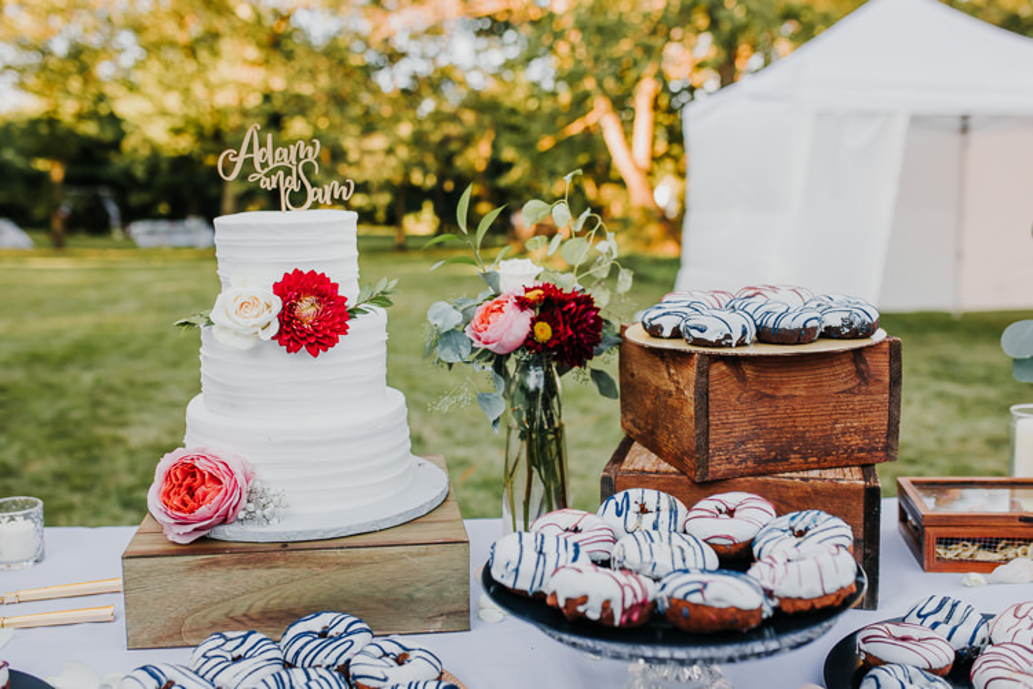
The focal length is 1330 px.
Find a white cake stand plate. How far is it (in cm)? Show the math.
Pixel: (351, 517)
Endpoints: (211, 536), (448, 489)
Size in the image = √((448 - 211)² + (536 - 489)²) = 242 px
True size ≈ 24.3 cm
Depth = focal length × true size / size in the image = 1330 × 24.3 / 242 = 133.5 cm
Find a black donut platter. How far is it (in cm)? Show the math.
Pixel: (668, 634)
Endpoints: (489, 595), (853, 607)
Size in the image = √((853 - 489)² + (607 - 595)²) = 364 px
True size ≈ 28.6 cm
Depth = focal length × true size / size in the image = 1330 × 28.6 / 364 = 104.5 cm
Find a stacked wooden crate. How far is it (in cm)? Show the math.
Pixel: (762, 427)
Endpoints: (621, 405), (894, 447)
Size in the image = √((894 - 621)² + (447 - 405)²) = 276 px
True size ≈ 28.6 cm
Depth = focal length × true size / size in the image = 1330 × 28.6 / 276 = 137.8 cm
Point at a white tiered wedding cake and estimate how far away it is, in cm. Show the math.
Pixel: (306, 392)
Endpoints: (259, 212), (345, 535)
Size in the image = √((345 - 259)² + (535 - 212)²) = 334 px
True size ≈ 34.1 cm
Depth = focal length × true size / size in the image = 1330 × 34.1 / 334 = 135.8 cm
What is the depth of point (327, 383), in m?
1.361
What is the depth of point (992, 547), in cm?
141.4
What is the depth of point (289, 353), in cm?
133.9
